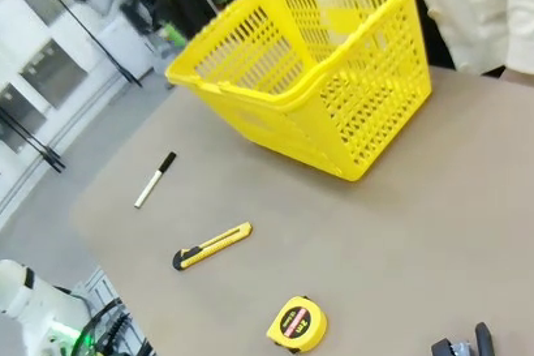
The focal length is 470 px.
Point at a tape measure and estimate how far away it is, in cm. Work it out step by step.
Position in the image: (297, 329)
Edge pixels: (287, 347), (314, 304)
Span in the image = √((314 − 287)² + (347 − 304)²) = 51 px
Real span ≈ 5.6 cm
Distance = focal length × real span / span in the image = 470 × 5.6 / 51 = 51.6 cm
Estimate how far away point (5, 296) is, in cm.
84.0
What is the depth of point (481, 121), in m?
0.57
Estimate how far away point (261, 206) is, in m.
0.70
